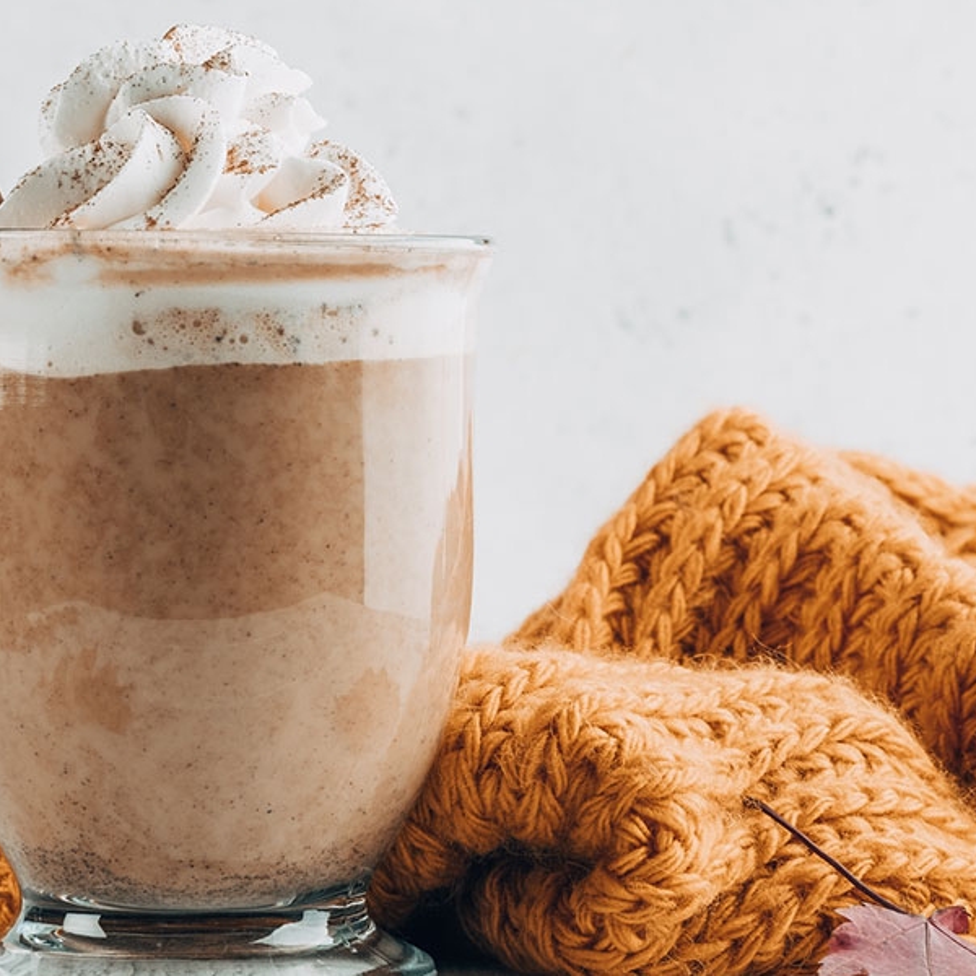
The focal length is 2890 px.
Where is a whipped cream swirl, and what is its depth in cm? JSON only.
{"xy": [191, 147], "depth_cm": 44.6}
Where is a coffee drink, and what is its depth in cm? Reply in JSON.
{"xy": [197, 552], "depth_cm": 42.9}
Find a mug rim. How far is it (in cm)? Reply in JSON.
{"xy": [209, 236], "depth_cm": 42.0}
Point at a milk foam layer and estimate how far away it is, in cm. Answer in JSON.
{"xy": [197, 298], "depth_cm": 42.4}
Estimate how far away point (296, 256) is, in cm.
42.4
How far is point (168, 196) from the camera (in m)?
0.44
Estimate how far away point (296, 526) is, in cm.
43.4
